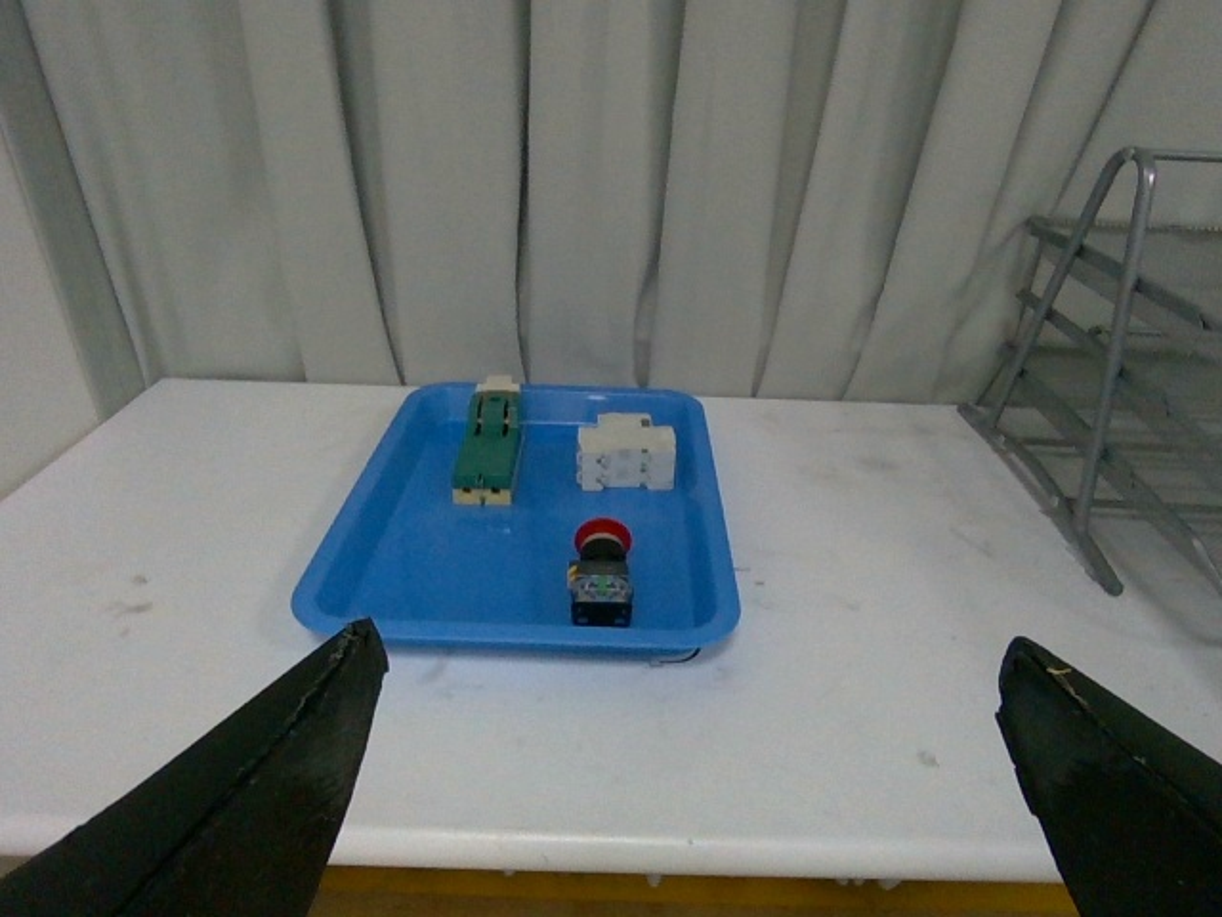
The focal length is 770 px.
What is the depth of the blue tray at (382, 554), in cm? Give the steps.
Actual span ≈ 26.0 cm
Edges: (343, 508), (725, 528)
Apparent span = √((725 − 343)² + (528 − 508)²) = 383 px
Distance = focal length × actual span / apparent span = 770 × 26.0 / 383 = 52.3 cm
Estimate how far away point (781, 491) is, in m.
0.614
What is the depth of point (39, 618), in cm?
47.0
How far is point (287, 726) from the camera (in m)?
0.076
